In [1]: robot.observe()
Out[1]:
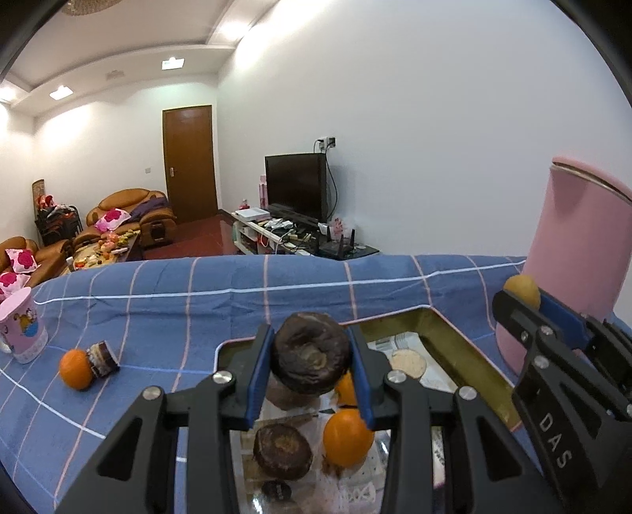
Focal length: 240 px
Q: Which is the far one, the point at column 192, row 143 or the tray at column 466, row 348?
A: The point at column 192, row 143
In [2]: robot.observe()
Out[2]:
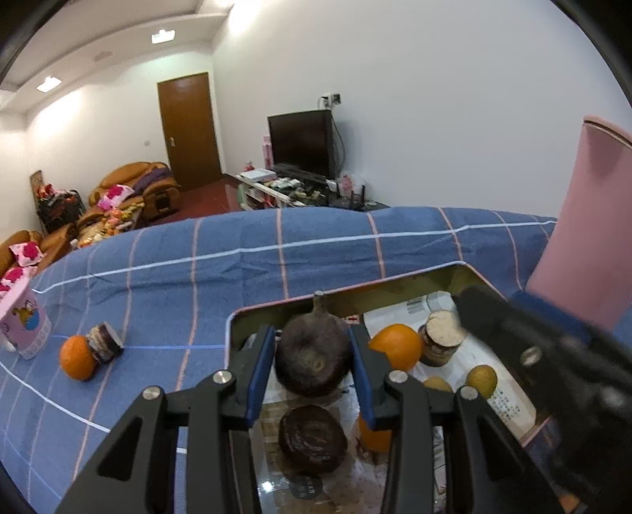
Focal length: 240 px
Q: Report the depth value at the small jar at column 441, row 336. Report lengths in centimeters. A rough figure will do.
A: 14 cm
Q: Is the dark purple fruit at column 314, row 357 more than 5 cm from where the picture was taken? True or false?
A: True
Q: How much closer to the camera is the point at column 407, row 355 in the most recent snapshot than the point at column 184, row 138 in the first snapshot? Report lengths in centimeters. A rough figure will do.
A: 314 cm
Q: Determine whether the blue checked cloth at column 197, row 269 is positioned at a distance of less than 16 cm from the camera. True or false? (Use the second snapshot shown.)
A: False
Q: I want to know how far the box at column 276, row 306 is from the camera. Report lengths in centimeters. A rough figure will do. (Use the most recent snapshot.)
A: 16 cm
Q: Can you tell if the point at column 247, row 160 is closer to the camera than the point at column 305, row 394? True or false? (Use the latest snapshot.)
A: False
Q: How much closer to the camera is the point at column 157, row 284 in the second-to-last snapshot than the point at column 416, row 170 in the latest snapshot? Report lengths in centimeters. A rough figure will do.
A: 78 cm
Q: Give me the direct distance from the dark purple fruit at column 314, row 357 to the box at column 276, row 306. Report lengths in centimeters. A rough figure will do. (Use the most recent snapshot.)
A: 7 cm
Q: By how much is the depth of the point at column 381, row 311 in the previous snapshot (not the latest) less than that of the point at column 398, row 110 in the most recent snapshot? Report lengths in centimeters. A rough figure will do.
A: 70 cm
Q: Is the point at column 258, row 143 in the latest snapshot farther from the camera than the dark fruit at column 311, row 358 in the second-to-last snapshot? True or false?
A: True
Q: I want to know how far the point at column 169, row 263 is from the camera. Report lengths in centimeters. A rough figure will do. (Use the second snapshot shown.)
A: 22 cm
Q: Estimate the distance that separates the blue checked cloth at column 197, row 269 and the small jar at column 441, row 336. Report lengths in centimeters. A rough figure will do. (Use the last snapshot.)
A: 22 cm
